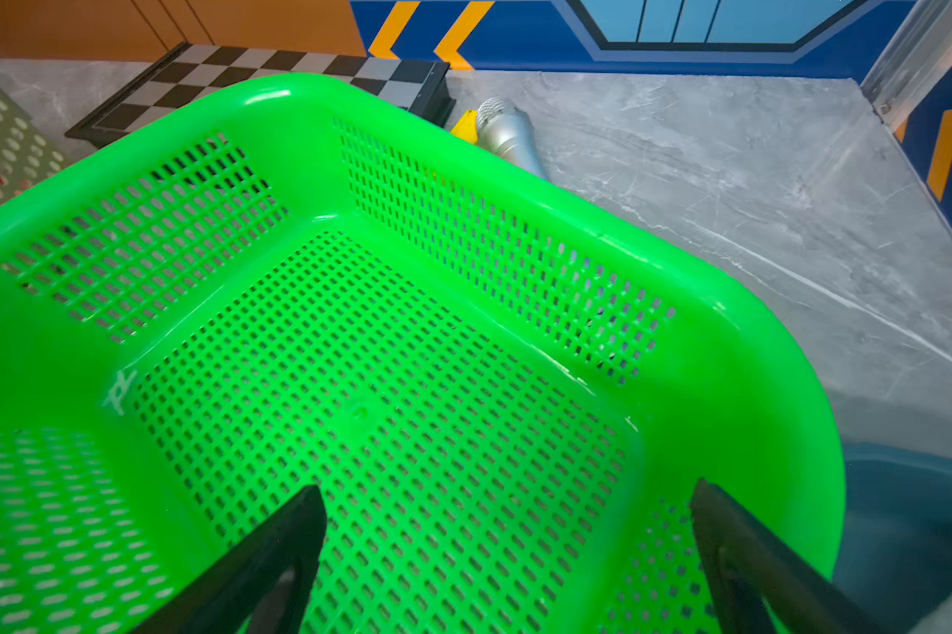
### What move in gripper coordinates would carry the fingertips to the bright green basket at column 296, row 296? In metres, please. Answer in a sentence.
Measured from the fingertips in the end effector's frame, the bright green basket at column 296, row 296 lies 0.158 metres to the left, 0.037 metres down and 0.180 metres forward.

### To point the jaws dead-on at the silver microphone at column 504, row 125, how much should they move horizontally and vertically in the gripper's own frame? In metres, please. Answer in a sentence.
The alignment correction needed for the silver microphone at column 504, row 125 in the gripper's frame is 0.007 metres to the left and 0.065 metres up.

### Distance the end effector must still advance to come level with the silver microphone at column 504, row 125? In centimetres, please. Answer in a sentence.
The silver microphone at column 504, row 125 lies ahead of the gripper tips, along the gripper axis, by 26.8 centimetres.

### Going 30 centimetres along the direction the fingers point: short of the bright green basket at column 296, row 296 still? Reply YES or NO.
NO

